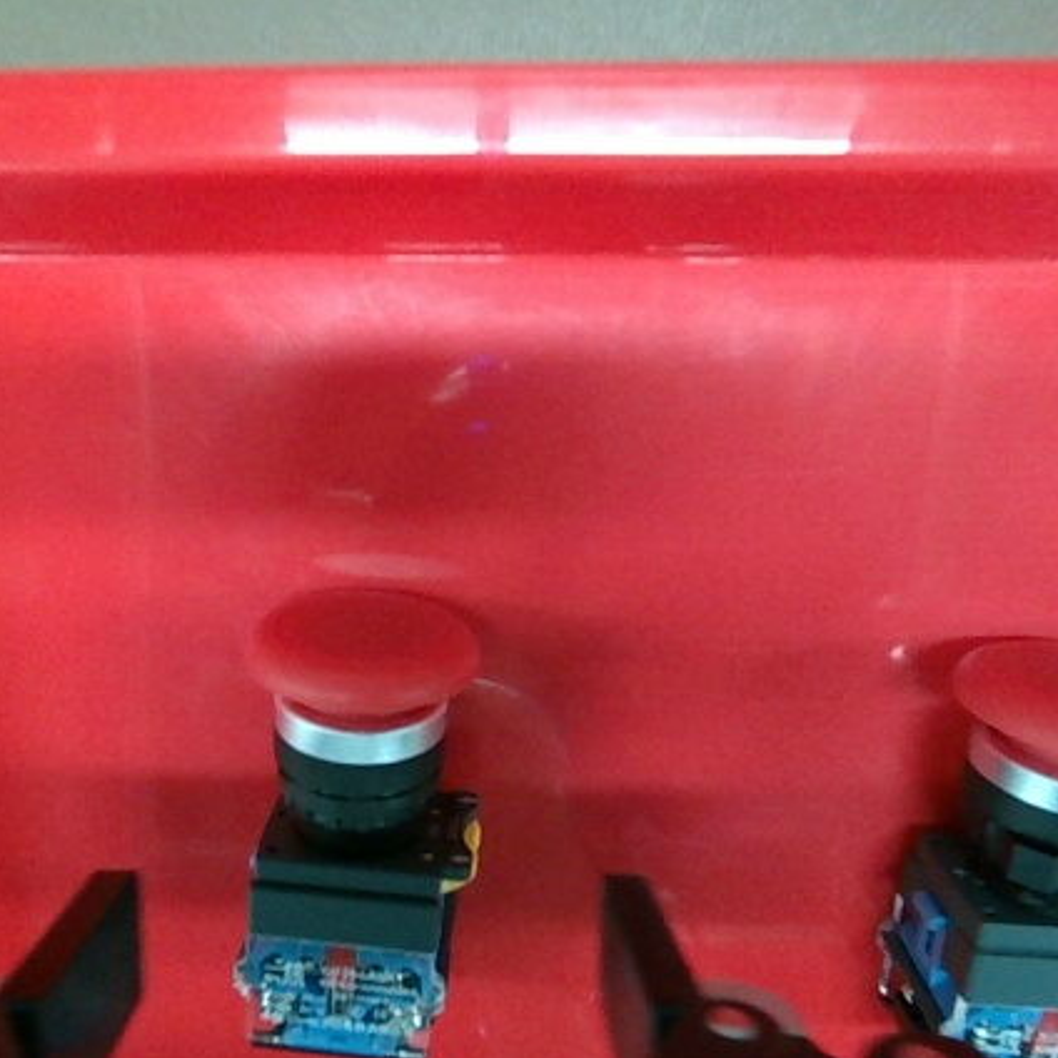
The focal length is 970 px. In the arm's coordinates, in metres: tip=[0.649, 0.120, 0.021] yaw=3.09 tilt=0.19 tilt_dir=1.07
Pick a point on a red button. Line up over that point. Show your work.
Red button: at (350, 652)
Where the gripper would land: (371, 910)
Offset right in the picture ≈ -0.003 m
Offset up in the picture ≈ 0.045 m
Picture right, in the arm's axes = (cos(yaw), sin(yaw)) = (cos(3.09), sin(3.09)) = (-0.999, 0.052)
Picture up, in the arm's axes = (-sin(yaw), cos(yaw)) = (-0.052, -0.999)
Move = offset right · picture right + offset up · picture up = -0.003 · (-0.999, 0.052) + 0.045 · (-0.052, -0.999) = (0.001, -0.045) m
New position = tip + move = (0.649, 0.120) + (0.001, -0.045) = (0.650, 0.075) m
Length of the move = √(0.001² + (-0.045)²) = 0.045 m
Lined up before moving (within 0.02 m)? 0.045 ≥ 0.02, so no
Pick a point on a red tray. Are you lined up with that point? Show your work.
Red tray: at (764, 385)
Where the gripper would land: (371, 910)
Offset right in the picture ≈ 0.066 m
Offset up in the picture ≈ 0.086 m
Picture right, in the arm's axes = (cos(yaw), sin(yaw)) = (cos(3.09), sin(3.09)) = (-0.999, 0.052)
Picture up, in the arm's axes = (-sin(yaw), cos(yaw)) = (-0.052, -0.999)
Move = offset right · picture right + offset up · picture up = 0.066 · (-0.999, 0.052) + 0.086 · (-0.052, -0.999) = (-0.070, -0.082) m
New position = tip + move = (0.649, 0.120) + (-0.070, -0.082) = (0.579, 0.038) m
Length of the move = √((-0.070)² + (-0.082)²) = 0.108 m
Lined up (within 0.02 m)? 0.108 ≥ 0.02, so no
